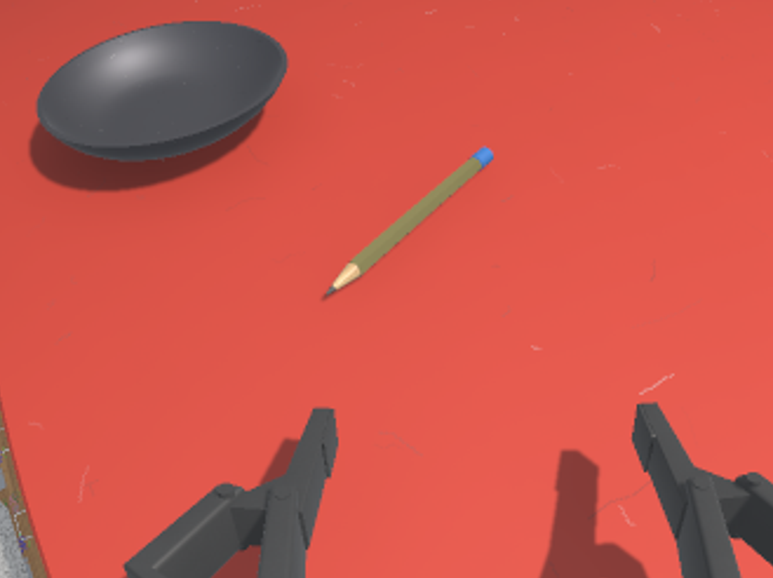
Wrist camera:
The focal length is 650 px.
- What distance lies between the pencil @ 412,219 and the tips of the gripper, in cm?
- Looks like 11.5 centimeters.
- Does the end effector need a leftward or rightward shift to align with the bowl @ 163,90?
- Confirmed: left.
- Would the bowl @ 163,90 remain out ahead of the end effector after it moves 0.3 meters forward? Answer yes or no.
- no
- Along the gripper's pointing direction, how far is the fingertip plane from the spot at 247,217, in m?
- 0.110 meters more.
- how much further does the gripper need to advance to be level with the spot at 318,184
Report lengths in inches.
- That'd be 5.4 inches.
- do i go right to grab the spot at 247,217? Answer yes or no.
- no
